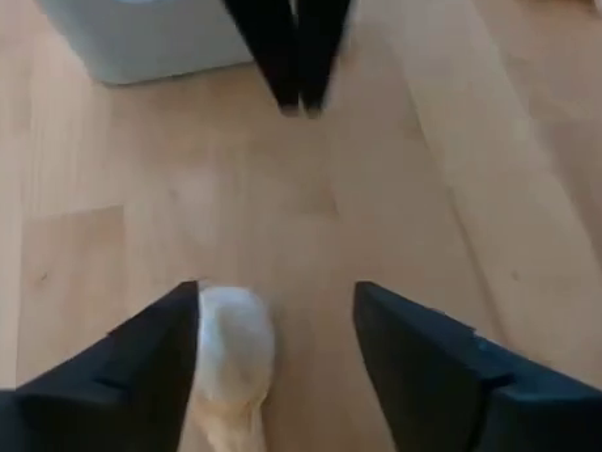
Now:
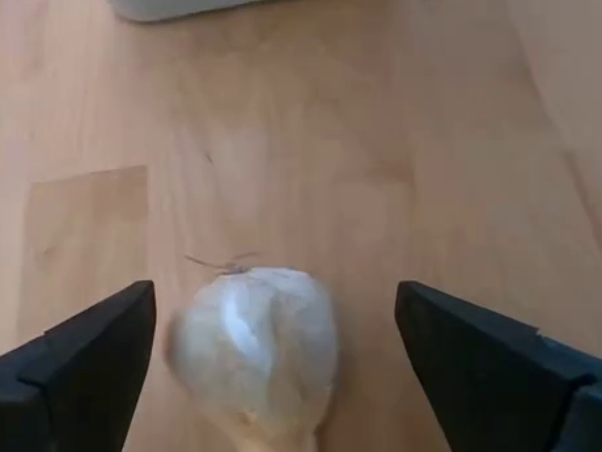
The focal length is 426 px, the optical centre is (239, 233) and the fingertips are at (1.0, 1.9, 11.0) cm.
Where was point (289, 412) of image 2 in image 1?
[237, 393]
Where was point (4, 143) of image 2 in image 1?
out of view
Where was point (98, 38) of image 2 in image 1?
[79, 97]
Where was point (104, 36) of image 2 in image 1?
[83, 95]
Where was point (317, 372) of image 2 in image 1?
[258, 364]
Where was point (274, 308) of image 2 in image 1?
[224, 318]
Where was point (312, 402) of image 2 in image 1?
[255, 387]
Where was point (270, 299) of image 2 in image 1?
[223, 309]
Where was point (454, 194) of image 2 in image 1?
[365, 223]
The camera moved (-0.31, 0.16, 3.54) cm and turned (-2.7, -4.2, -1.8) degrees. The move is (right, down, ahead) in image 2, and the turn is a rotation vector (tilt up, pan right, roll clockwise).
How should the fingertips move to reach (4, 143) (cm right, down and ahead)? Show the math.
Same point in image 1: out of view, so can't triangulate
Depth: about 16.7 cm
Right of the camera = (x - centre x) * depth / focal length = (4 - 239) * 16.7 / 426 = -9.2 cm
Down from the camera = (y - centre y) * depth / focal length = (143 - 233) * 16.7 / 426 = -3.5 cm
Offset = (right, down, depth) - fingertips = (-9.2, -3.5, 16.7) - (1.0, 1.9, 11.0) = (-10.2, -5.4, 5.7) cm
Would closing now pinch that exact spot? no
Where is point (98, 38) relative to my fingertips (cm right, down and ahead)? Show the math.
Same point in image 1: (79, 97)
Lens distortion: small
Corrected for the turn = (79, 97) rotated by (2.7, 4.2, 1.8) degrees = (116, 74)
Shift in y = 74 - 38 = 36 px
Pixels from centre = 74 - 233 = -159 px
Depth = (focal length * move down - pixels from centre * move ahead) / shift = (426 * 0.16 - (-159) * 3.54) / 36 = (68.16 - (-562.86)) / 36 = 631.02 / 36 = 17.5 cm
Right of the camera = (x - centre x) * depth / focal length = (98 - 239) * 17.5 / 426 = -5.8 cm
Down from the camera = (y - centre y) * depth / focal length = (38 - 233) * 17.5 / 426 = -8.0 cm
Offset = (right, down, depth) - fingertips = (-5.8, -8.0, 17.5) - (1.0, 1.9, 11.0) = (-6.8, -9.9, 6.5) cm
Would closing now pinch that exact spot? no
